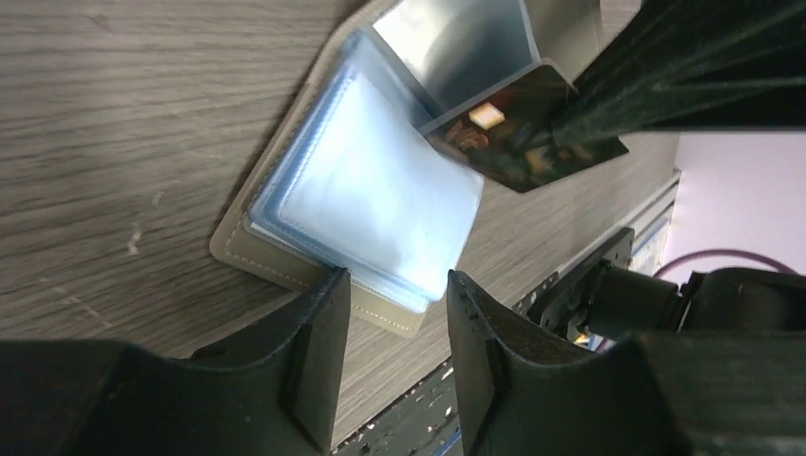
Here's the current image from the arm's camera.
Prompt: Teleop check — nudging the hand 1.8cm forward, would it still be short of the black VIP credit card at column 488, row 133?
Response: Yes.

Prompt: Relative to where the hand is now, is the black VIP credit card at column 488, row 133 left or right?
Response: Right.

